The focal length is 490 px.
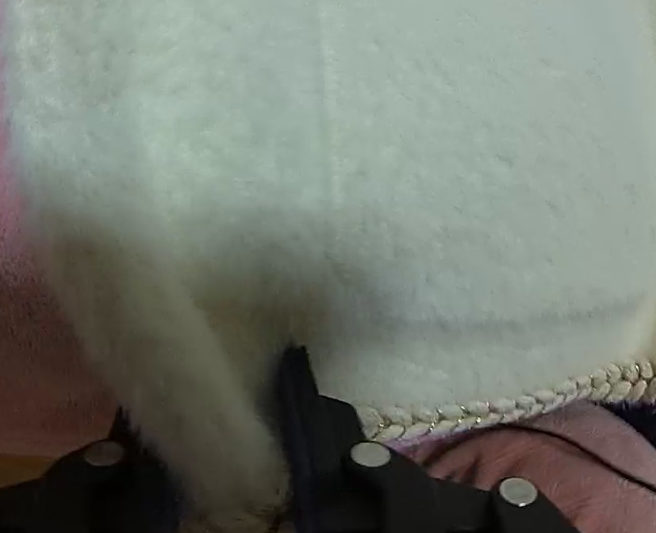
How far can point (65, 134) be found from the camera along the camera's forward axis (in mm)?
89

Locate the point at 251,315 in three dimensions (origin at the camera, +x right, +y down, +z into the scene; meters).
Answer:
(-0.017, 0.011, 0.111)

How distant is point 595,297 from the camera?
0.160m

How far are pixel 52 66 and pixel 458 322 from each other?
12.3cm

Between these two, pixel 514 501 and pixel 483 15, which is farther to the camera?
pixel 483 15

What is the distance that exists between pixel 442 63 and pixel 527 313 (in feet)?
0.262

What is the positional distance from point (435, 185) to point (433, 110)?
0.021 m

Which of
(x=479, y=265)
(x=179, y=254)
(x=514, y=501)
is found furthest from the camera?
(x=479, y=265)

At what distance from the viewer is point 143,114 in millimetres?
97

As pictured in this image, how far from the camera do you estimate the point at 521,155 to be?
14.3 centimetres

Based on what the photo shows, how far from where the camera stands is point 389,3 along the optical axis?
0.404 ft

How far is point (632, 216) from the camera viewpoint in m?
0.169

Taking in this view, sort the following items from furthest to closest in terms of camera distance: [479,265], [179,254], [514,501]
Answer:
1. [479,265]
2. [179,254]
3. [514,501]

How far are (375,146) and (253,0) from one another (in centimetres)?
4.8

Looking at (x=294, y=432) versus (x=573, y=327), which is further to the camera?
(x=573, y=327)

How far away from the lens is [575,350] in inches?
6.27

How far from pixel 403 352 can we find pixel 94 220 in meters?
0.085

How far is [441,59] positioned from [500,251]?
0.058 meters

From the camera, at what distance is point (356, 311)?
0.123 m

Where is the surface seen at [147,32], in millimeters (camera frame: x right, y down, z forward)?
(-40, -54, 97)

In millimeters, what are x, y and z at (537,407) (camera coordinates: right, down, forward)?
(74, 48, 154)

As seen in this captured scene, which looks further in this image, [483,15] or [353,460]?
[483,15]

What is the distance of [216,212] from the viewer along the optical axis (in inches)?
4.19
